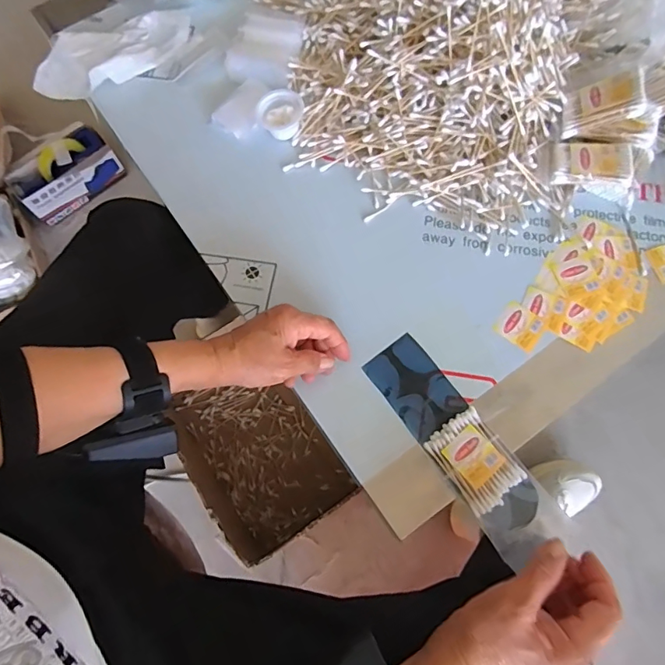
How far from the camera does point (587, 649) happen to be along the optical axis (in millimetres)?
310

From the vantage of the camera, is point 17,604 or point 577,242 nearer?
point 17,604

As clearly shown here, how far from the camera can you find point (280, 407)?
35.27 inches

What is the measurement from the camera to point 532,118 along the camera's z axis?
0.503 meters

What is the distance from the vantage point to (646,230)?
0.504 m

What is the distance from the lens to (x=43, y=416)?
1.041 ft

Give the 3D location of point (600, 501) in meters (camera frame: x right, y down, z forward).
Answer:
(0.467, 0.294, 0.836)

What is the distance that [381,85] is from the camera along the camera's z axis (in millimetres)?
523

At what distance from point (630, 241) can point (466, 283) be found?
0.179 m

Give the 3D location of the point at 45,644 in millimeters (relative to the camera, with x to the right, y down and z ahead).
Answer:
(-120, 130, 200)

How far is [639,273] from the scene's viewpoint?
0.488 meters

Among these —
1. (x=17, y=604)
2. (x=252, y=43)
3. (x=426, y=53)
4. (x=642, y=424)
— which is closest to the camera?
(x=17, y=604)

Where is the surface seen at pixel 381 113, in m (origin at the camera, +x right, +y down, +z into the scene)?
(0.053, -0.239, 0.523)

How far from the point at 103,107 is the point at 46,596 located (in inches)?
21.09

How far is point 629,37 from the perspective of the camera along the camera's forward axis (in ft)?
1.838

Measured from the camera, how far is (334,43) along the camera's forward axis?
57.3cm

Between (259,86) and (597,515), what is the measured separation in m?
0.842

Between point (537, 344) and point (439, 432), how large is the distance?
133 mm

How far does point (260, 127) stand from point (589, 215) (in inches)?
14.74

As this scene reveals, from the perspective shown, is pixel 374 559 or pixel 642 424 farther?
pixel 642 424

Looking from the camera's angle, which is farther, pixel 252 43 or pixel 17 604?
pixel 252 43

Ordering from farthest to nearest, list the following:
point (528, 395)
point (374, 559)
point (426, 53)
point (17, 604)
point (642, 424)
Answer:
point (642, 424), point (374, 559), point (426, 53), point (528, 395), point (17, 604)

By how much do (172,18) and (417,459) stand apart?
0.601 metres
